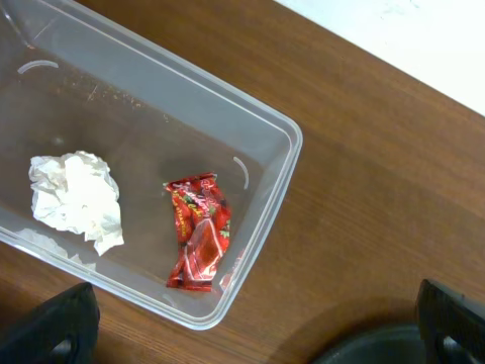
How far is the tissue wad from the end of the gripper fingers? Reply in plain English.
About 259 mm from the tissue wad.
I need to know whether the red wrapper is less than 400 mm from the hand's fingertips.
Yes
